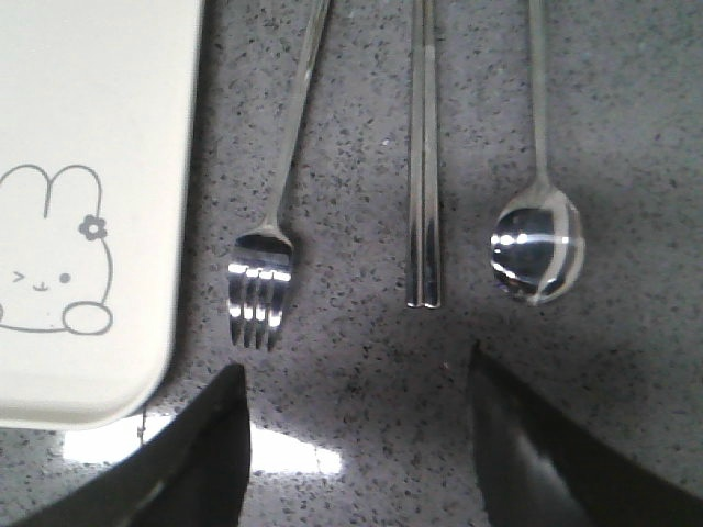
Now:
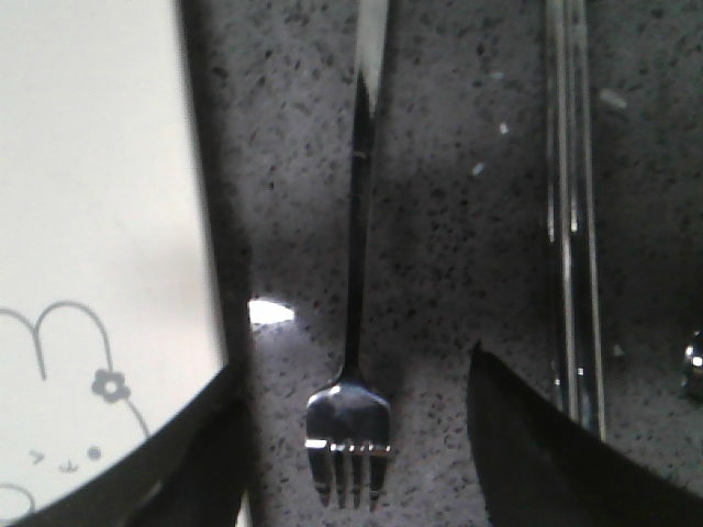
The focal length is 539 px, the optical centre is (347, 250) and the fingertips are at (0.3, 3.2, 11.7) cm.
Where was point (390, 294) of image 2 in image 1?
[306, 192]
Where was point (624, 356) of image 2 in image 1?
[457, 252]
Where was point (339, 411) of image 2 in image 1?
[258, 248]
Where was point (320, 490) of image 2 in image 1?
[232, 319]
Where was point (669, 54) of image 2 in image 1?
[483, 73]
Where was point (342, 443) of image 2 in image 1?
[256, 270]
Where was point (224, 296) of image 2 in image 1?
[191, 179]
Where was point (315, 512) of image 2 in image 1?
[225, 349]
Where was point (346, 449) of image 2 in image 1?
[258, 276]
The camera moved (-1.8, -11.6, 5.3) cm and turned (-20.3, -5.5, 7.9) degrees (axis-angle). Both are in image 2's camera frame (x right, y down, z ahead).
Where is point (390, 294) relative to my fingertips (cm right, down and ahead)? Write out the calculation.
Match in image 1: (306, 192)
Lens distortion: small
Without the rotation = (306, 192) rotated by (20.3, 5.5, -7.9) degrees = (334, -13)
Parallax in y = -13 - 294 = -307 px
Pixels from centre = -13 - 250 = -263 px
Depth = (focal length * move down - pixels from centre * move ahead) / parallax = (539 * (-11.6) - (-263) * 5.3) / (-307) = (-6252.4 - (-1393.9)) / (-307) = -4858.5 / (-307) = 15.8 cm
Right of the camera = (x - centre x) * depth / focal length = (390 - 347) * 15.8 / 539 = 1.3 cm
Down from the camera = (y - centre y) * depth / focal length = (294 - 250) * 15.8 / 539 = 1.3 cm
From the fingertips = (right, down, depth) - fingertips = (1.3, 1.3, 15.8) - (0.3, 3.2, 11.7) = (1.0, -1.9, 4.1) cm
If I closed now, would that point be between the fingertips? no
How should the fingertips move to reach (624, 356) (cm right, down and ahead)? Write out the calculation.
Match in image 1: (457, 252)
Lens distortion: small
Without the rotation = (457, 252) rotated by (20.3, 5.5, -7.9) degrees = (508, 30)
Parallax in y = 30 - 356 = -326 px
Pixels from centre = 30 - 250 = -220 px
Depth = (focal length * move down - pixels from centre * move ahead) / parallax = (539 * (-11.6) - (-220) * 5.3) / (-326) = (-6252.4 - (-1166)) / (-326) = -5086.4 / (-326) = 15.6 cm
Right of the camera = (x - centre x) * depth / focal length = (624 - 347) * 15.6 / 539 = 8.0 cm
Down from the camera = (y - centre y) * depth / focal length = (356 - 250) * 15.6 / 539 = 3.1 cm
From the fingertips = (right, down, depth) - fingertips = (8.0, 3.1, 15.6) - (0.3, 3.2, 11.7) = (7.7, -0.1, 3.9) cm
If I closed now, would that point be between the fingertips? no
